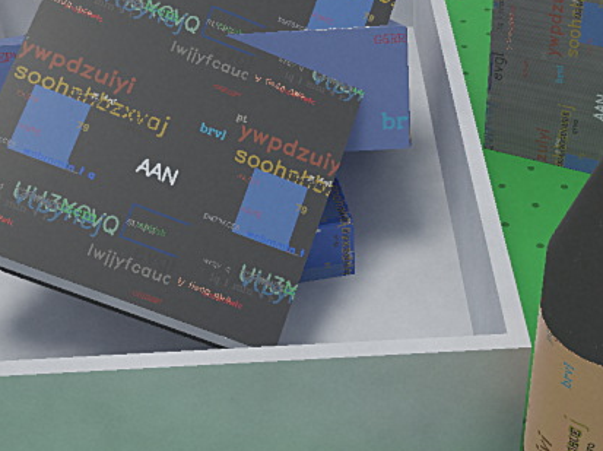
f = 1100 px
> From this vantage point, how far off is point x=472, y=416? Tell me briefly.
Its depth is about 0.451 m.
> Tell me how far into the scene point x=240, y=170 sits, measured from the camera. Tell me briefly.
About 0.515 m.
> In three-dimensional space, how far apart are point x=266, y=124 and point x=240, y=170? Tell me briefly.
Around 0.026 m, point to point.
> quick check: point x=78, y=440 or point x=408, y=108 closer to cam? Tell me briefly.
Should be point x=78, y=440.
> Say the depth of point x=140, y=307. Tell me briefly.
Point x=140, y=307 sits about 0.502 m away.
